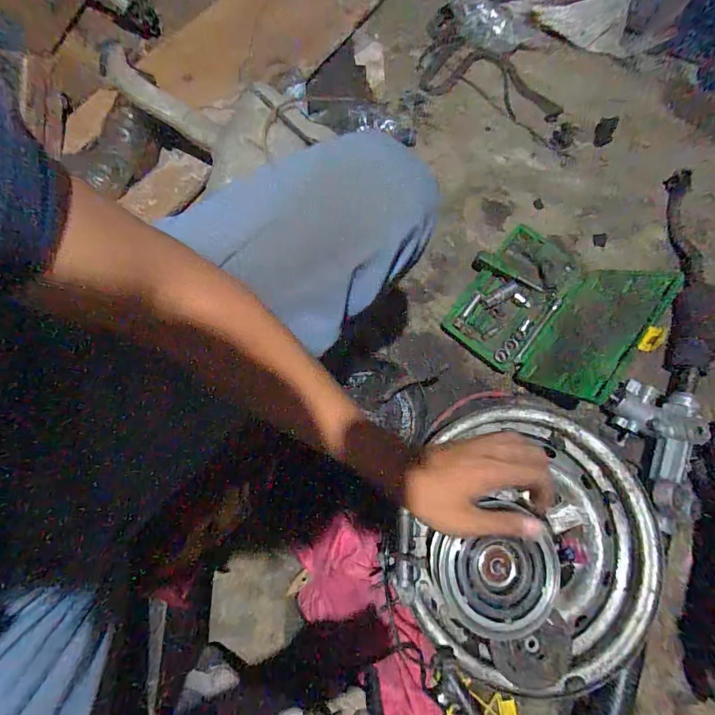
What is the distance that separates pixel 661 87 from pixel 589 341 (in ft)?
1.343

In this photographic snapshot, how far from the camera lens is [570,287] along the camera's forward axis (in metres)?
0.747

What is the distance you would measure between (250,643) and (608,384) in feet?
2.398

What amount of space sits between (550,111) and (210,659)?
3.464 feet

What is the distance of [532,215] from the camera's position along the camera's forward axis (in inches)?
33.08

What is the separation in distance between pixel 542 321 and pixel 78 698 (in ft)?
2.607

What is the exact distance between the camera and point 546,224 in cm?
84.3

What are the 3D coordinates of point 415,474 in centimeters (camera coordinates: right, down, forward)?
(5.2, 10.5, 36.3)

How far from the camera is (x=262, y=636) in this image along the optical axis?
63.3 cm

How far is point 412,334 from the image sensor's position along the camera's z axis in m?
0.804

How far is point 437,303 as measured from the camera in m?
0.806

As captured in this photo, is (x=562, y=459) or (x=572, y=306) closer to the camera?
(x=562, y=459)

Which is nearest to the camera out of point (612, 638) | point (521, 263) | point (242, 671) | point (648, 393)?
point (612, 638)

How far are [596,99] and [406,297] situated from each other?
0.454 m

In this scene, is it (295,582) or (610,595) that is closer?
(610,595)

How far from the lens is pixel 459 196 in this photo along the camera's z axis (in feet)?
2.853

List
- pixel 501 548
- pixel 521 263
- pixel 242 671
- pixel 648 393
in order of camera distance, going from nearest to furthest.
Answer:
pixel 501 548 < pixel 242 671 < pixel 648 393 < pixel 521 263

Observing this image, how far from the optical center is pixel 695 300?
0.695m

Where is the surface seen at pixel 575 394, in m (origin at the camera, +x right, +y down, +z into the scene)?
(0.392, 0.067, 0.723)

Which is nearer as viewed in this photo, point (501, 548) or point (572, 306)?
point (501, 548)

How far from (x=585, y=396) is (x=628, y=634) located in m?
0.354

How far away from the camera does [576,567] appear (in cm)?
54.0

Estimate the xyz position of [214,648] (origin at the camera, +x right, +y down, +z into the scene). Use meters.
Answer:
(-0.222, 0.453, 0.627)
